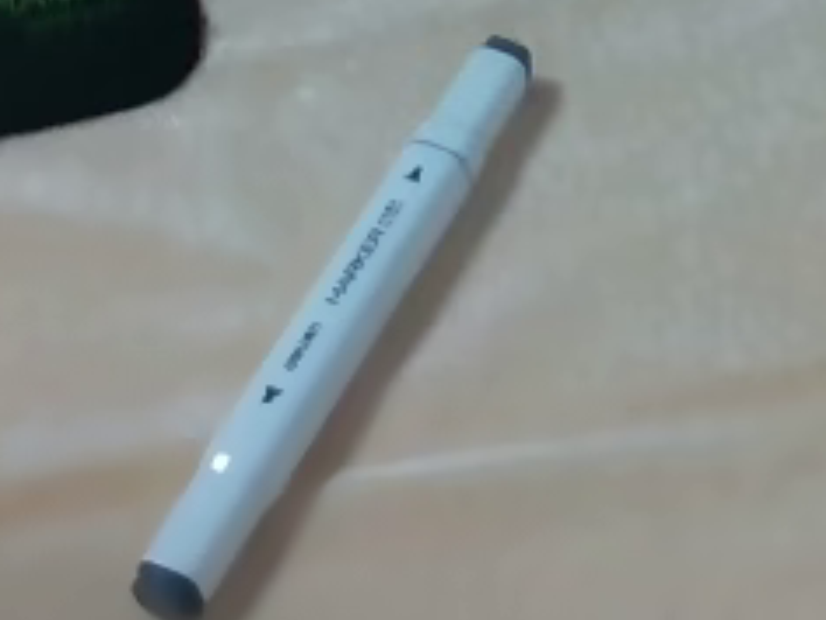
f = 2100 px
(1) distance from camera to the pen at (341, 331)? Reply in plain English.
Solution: Maybe 425 mm.
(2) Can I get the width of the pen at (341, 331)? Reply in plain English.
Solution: Around 17 mm across.
